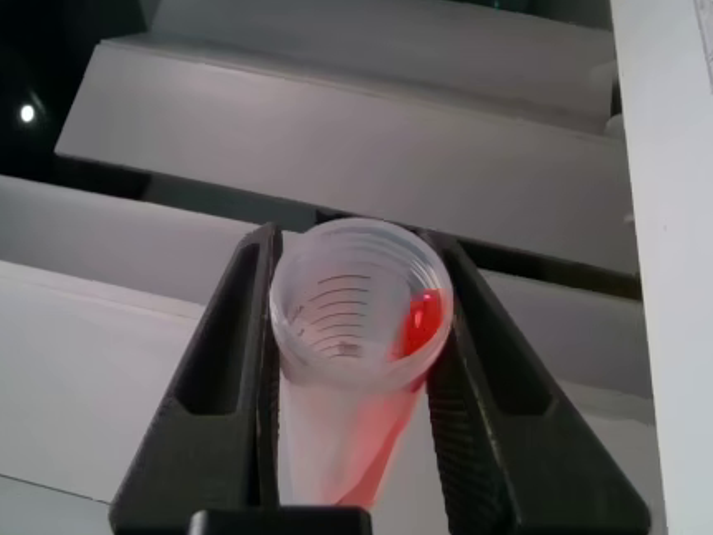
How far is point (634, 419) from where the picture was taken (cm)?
88.3
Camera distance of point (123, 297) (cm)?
89.0
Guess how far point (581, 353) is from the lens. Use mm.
1141
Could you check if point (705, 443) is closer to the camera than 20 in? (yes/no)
Yes.
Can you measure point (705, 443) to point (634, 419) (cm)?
64.6
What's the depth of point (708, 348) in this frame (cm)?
31.9
